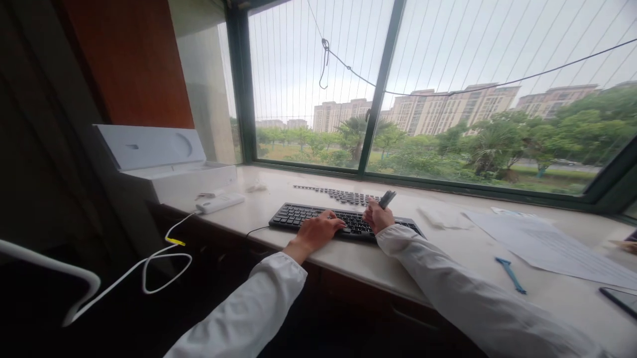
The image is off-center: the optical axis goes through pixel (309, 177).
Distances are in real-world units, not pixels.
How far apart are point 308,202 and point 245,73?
47.58 inches

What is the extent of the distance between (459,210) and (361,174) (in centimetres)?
48.1

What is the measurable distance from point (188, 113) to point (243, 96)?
49.3 cm

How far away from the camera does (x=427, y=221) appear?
0.511 m

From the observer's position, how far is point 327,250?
1.174ft

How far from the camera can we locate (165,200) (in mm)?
599

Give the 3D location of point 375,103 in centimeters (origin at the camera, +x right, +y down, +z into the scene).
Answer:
(34.3, -51.6, 80.4)

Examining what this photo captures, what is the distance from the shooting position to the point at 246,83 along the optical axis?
106.1 centimetres

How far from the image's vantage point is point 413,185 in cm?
90.0

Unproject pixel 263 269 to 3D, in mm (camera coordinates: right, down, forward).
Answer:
(-84, 218, 278)

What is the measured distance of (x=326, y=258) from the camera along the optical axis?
0.334 meters

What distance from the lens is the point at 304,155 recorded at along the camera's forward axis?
21.407 feet

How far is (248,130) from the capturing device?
1.208m

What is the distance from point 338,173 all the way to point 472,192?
26.97 inches

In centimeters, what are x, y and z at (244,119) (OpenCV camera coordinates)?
(-50.1, -59.3, 117.6)

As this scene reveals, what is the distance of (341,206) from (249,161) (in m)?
0.988

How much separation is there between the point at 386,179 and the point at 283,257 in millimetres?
856

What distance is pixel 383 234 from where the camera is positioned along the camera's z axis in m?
0.336
